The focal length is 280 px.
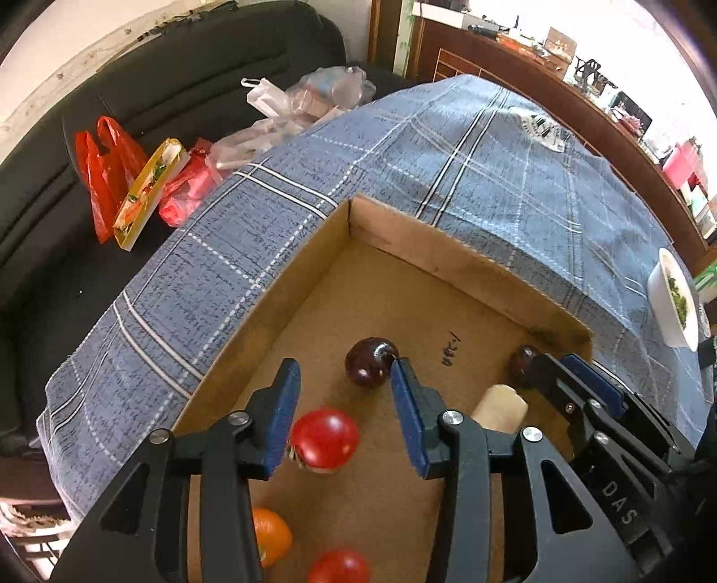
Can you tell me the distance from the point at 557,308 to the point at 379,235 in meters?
0.13

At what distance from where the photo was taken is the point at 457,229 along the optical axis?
206 millimetres

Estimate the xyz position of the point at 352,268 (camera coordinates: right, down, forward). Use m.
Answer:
(0.005, -0.017, 0.185)

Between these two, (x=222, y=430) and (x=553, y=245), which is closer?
(x=222, y=430)

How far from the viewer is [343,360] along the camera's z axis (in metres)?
0.16

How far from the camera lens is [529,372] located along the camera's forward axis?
0.397 ft

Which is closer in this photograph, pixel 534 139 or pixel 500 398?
pixel 500 398

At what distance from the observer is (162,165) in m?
0.56

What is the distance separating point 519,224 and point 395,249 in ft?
0.46

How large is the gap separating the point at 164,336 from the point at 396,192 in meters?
0.20

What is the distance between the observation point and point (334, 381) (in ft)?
0.50

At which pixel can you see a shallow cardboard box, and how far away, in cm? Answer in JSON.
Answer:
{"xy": [448, 256], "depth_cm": 17.0}

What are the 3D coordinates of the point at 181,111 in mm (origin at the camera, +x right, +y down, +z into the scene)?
(-502, -560, 603)

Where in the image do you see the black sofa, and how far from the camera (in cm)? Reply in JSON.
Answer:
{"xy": [188, 90], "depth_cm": 57.7}

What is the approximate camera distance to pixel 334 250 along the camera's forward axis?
0.18m

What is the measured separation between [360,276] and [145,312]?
14.9cm

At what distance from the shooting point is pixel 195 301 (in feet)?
0.52

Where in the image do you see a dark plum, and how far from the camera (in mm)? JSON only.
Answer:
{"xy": [371, 362], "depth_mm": 136}

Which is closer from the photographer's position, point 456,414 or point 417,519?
point 456,414

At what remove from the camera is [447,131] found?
258 mm

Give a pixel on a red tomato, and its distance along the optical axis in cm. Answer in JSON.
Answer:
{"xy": [324, 438], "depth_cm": 11.6}
